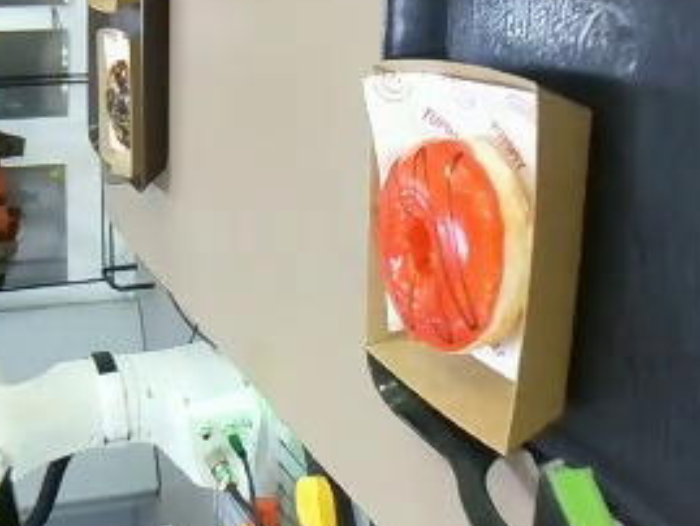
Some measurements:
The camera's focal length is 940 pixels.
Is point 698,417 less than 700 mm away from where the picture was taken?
Yes.
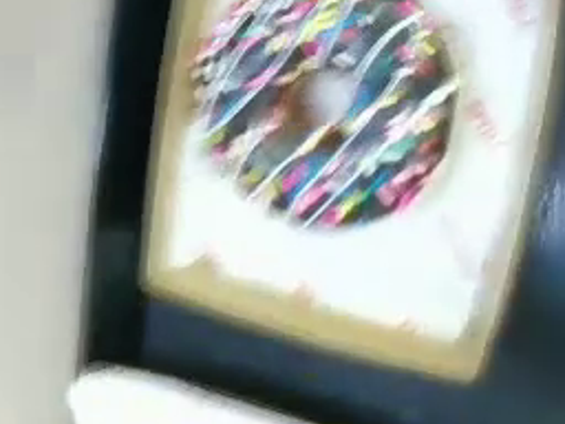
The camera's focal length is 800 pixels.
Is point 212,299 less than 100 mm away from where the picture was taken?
No.
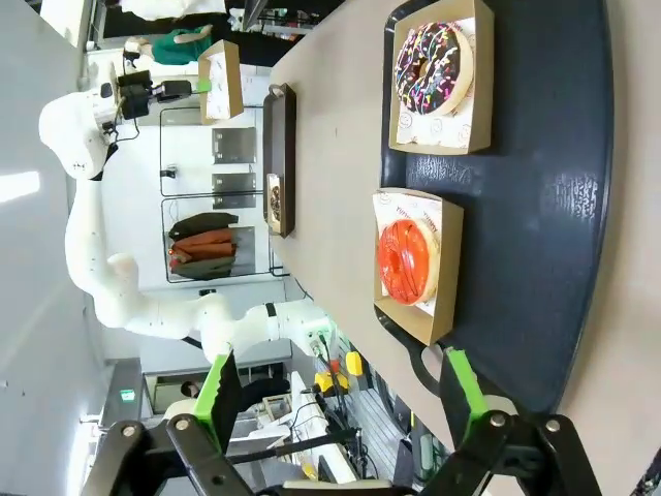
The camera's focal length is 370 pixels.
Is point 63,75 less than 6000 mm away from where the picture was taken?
Yes.
